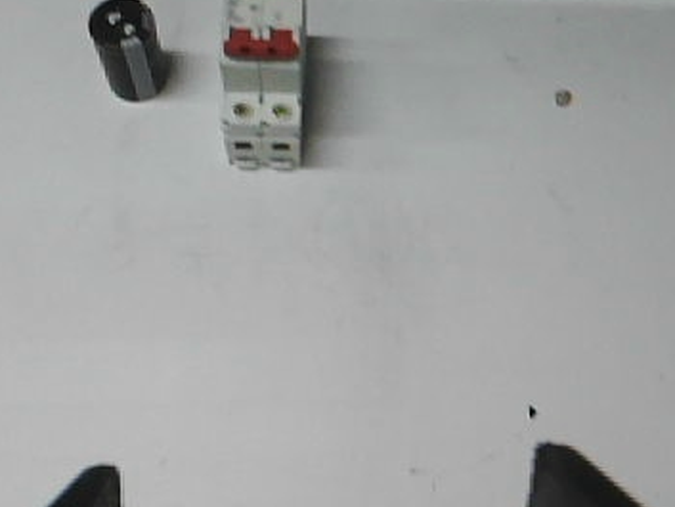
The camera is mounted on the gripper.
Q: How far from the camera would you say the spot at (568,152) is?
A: Somewhere near 46.4 centimetres.
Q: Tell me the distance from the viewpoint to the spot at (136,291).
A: It's roughly 42.7 centimetres from the lens.
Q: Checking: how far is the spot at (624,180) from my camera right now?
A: Depth: 45.8 centimetres.
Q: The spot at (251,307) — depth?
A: I'd say 42.6 centimetres.
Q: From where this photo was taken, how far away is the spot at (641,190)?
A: It's 45.6 centimetres away.
